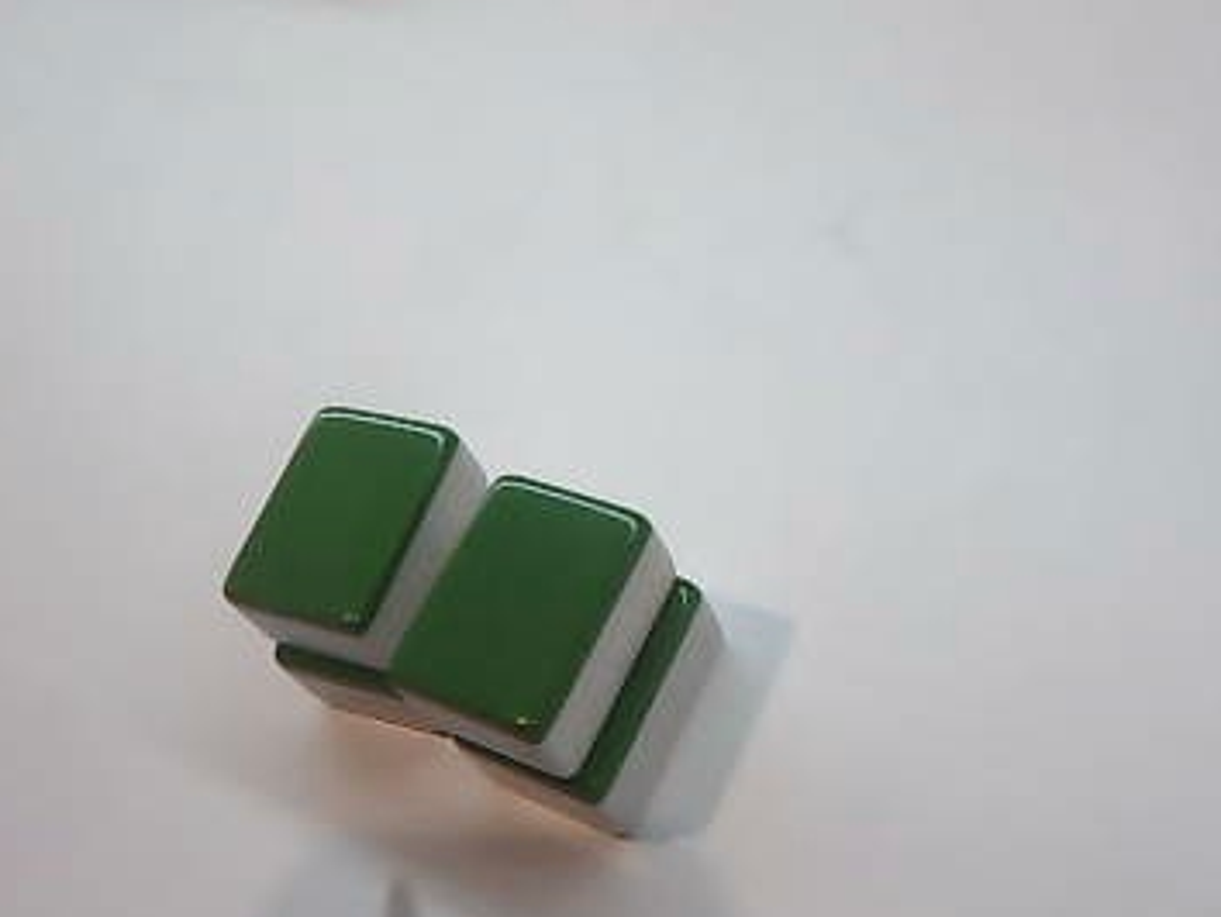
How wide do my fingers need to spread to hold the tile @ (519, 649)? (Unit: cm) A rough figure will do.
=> approximately 4cm
